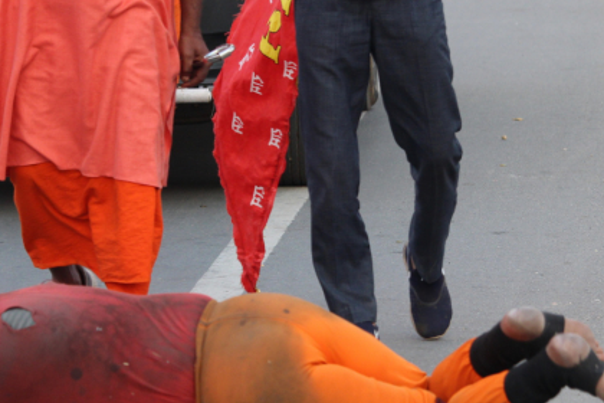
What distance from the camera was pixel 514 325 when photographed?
745 cm

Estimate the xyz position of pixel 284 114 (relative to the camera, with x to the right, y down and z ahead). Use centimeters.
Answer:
(-6, -31, 1053)

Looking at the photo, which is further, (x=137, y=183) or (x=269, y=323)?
(x=137, y=183)

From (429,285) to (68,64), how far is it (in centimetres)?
157

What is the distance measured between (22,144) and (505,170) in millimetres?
5937

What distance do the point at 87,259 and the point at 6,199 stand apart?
5.18 meters

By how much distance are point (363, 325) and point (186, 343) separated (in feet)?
7.81

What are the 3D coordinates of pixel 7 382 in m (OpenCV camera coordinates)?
(-0.71, 0.44, 7.30)

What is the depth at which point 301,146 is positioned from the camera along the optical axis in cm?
1405

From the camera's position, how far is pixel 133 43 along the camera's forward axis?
9.23m

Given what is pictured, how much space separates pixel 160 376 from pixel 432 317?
298 cm

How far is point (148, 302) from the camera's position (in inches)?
302

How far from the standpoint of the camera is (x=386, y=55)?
959cm

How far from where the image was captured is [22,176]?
9407mm

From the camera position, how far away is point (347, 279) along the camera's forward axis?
9856mm

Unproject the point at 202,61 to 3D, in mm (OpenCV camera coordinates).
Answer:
(-331, -465, 9959)

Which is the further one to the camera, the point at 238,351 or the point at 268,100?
the point at 268,100

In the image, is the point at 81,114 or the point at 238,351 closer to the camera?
the point at 238,351

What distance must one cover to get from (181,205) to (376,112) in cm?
403

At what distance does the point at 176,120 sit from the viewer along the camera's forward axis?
1362 centimetres

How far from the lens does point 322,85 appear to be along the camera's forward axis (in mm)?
9608
